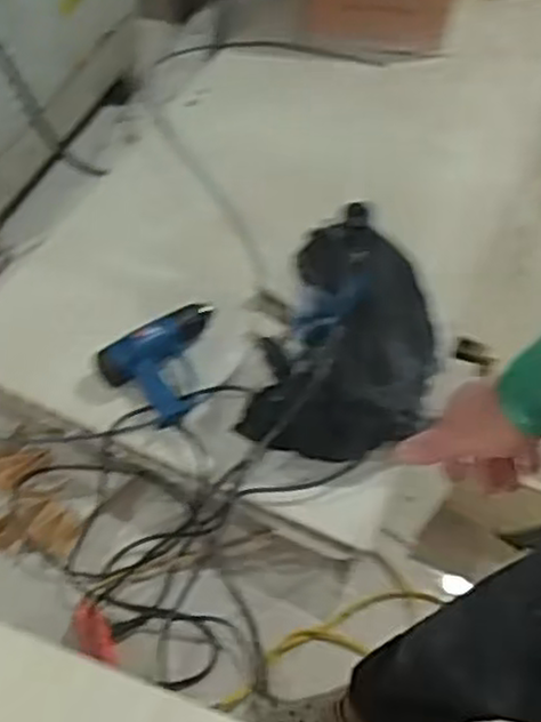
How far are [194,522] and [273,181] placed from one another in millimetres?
828

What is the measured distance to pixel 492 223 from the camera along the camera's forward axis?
1.863 m

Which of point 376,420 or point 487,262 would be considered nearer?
point 376,420

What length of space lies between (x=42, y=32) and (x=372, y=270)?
0.906 m

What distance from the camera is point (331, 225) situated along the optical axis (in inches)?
49.47

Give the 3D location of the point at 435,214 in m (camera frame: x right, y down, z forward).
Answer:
(0.347, -0.316, 1.830)

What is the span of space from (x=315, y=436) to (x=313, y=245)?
11.68 inches

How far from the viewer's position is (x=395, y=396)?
4.254 ft

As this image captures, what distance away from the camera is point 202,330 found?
4.750 feet

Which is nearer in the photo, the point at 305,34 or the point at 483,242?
the point at 483,242

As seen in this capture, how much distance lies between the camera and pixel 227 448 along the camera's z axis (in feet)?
4.326

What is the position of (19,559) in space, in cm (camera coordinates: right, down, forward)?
(-40.9, 32.5, 128.8)

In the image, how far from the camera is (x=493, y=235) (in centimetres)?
184.2

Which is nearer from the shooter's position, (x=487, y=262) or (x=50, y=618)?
(x=50, y=618)

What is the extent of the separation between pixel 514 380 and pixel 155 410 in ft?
2.761

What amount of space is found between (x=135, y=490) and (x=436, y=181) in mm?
1012

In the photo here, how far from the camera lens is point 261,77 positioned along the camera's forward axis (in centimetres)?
199.6

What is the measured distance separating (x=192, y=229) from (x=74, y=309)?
0.339 m

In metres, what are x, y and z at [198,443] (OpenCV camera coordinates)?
(-0.119, 0.135, 1.316)

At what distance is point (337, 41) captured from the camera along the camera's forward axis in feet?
6.875

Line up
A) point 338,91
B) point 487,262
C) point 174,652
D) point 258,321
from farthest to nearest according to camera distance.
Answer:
point 338,91 → point 487,262 → point 258,321 → point 174,652

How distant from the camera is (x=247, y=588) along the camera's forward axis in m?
1.304

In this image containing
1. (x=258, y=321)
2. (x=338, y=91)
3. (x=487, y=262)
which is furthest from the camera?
(x=338, y=91)
